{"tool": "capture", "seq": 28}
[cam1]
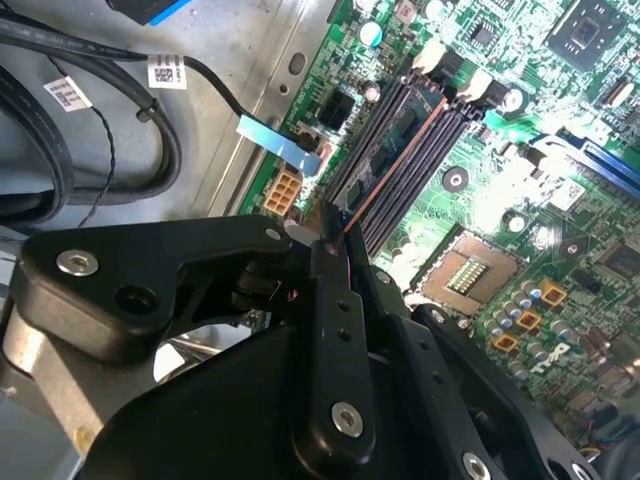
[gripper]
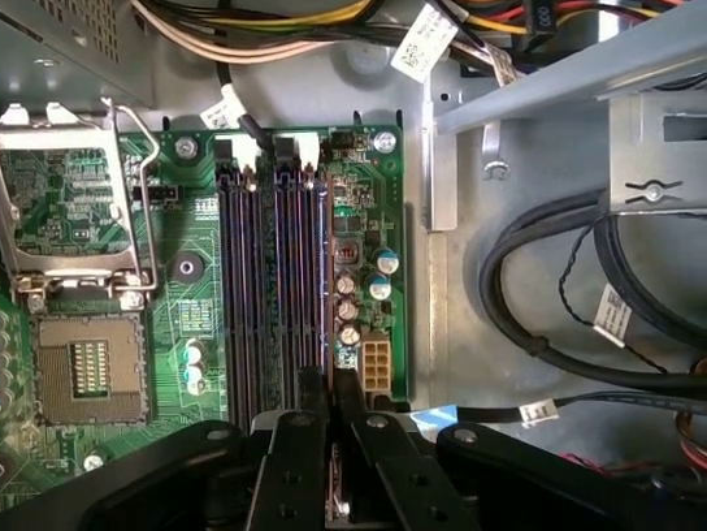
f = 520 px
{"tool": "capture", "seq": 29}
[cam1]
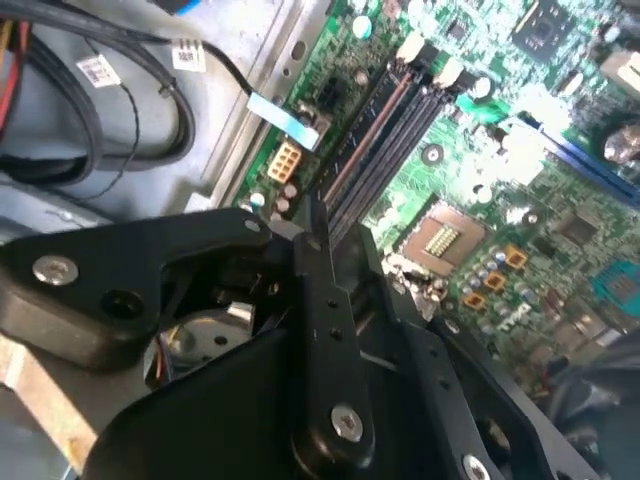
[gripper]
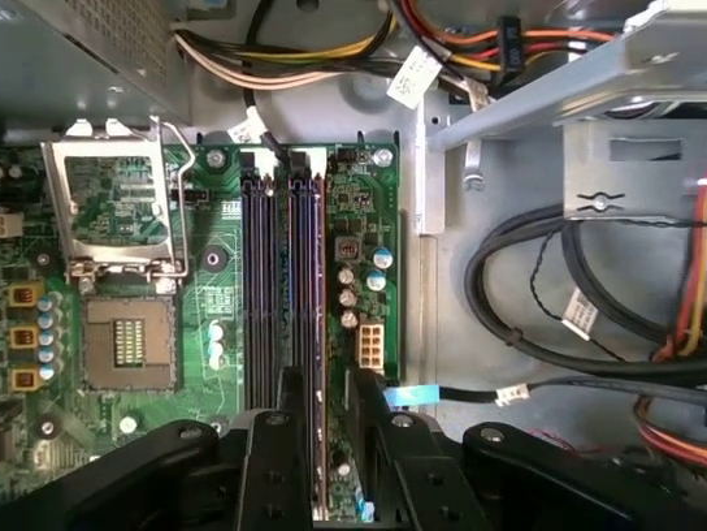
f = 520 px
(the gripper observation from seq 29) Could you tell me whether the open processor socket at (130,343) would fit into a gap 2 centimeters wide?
no

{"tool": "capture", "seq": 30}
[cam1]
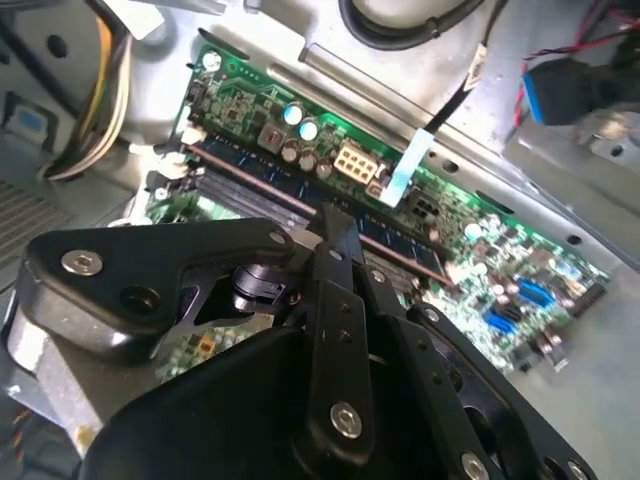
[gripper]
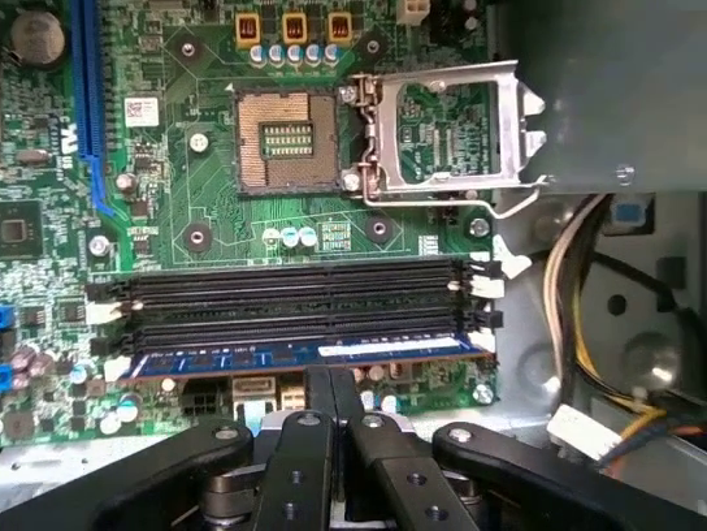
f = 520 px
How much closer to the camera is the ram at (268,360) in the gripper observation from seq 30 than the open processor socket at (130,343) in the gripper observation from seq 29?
2.9 centimeters

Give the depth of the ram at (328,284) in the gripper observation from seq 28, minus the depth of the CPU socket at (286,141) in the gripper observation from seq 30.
-2.7 centimeters

